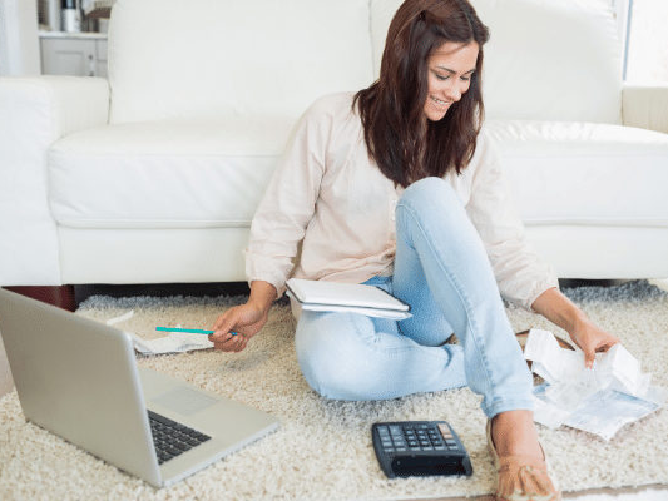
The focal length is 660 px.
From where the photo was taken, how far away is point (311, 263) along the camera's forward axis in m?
1.20

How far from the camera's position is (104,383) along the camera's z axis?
774mm

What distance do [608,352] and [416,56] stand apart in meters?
0.55

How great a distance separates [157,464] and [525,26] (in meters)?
1.74

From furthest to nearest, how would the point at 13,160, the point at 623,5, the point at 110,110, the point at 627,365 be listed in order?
1. the point at 623,5
2. the point at 110,110
3. the point at 13,160
4. the point at 627,365

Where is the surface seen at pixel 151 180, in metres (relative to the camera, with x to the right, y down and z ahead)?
(-0.40, -0.15, 1.44)

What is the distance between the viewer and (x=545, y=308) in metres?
1.09

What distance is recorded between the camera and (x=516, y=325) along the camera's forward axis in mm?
1502

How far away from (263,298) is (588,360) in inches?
20.8

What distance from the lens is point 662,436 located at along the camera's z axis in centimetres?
102

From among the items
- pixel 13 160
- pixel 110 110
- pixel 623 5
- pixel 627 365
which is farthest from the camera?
pixel 623 5

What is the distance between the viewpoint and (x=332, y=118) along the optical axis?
1156 millimetres

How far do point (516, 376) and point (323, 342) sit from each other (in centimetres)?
29

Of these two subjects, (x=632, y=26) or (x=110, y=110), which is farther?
(x=632, y=26)

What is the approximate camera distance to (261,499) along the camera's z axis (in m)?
0.86

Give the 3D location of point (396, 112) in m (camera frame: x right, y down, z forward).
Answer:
(0.10, -0.23, 1.09)

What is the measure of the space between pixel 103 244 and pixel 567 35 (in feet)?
4.94

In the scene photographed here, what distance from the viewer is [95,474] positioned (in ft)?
2.93

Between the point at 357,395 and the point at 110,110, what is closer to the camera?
the point at 357,395

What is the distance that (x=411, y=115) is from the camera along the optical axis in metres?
1.08

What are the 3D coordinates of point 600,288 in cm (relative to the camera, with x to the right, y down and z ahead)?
(73, 10, 179)

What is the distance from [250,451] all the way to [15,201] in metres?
0.85

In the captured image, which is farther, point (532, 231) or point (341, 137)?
point (532, 231)
